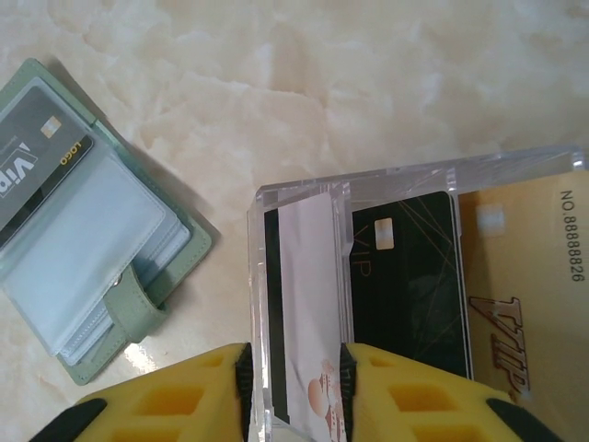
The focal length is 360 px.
At which pixel can you see a black card, and how far away, in millimeters? If something is missing from the image, reply not visible. Answer: (404,276), 119 mm
Less than 62 mm between the lens and the spot at pixel (370,303)? Write 1 for yes and 0 for no. Answer: 0
Estimate how far the spot at pixel (28,135) lies from the spot at pixel (136,389) in the physical scene. I need it in millimeters. Answer: 197
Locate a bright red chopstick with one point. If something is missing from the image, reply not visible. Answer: not visible
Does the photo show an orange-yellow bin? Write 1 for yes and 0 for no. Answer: 0
Work out how far the gold card @ (525,276) is from the spot at pixel (299,343). I need it in millimeters. If something is missing from the image, reply not visible. Answer: 78
